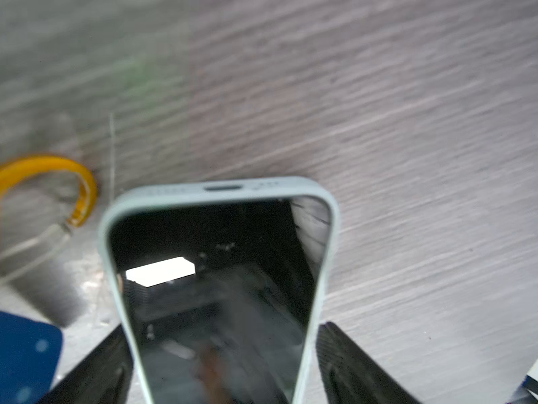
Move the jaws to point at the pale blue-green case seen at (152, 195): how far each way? Left 1.0 inches; up 2.4 inches.
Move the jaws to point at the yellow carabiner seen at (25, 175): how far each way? Left 2.2 inches; up 2.6 inches.
